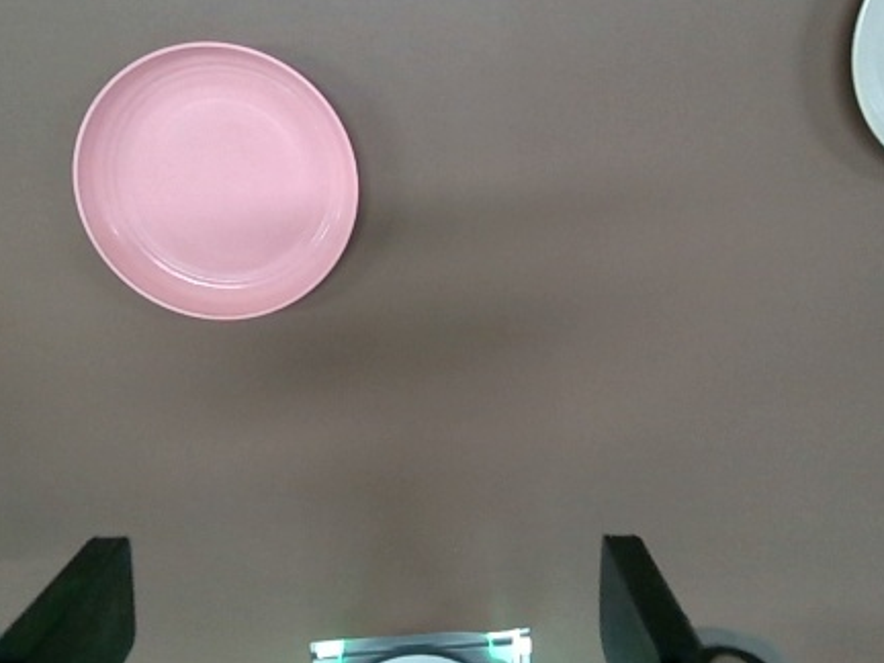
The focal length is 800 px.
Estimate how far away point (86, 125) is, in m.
0.540
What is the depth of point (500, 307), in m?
0.610
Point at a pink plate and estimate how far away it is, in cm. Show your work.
Location: (215, 177)
Edges: (74, 181), (357, 181)
Size in pixels = 357 − 74 = 283 px
Actual size ≈ 19.7 cm
Depth = focal length × actual size ÷ size in pixels = 800 × 19.7 ÷ 283 = 55.7 cm
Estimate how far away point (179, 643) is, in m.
0.689
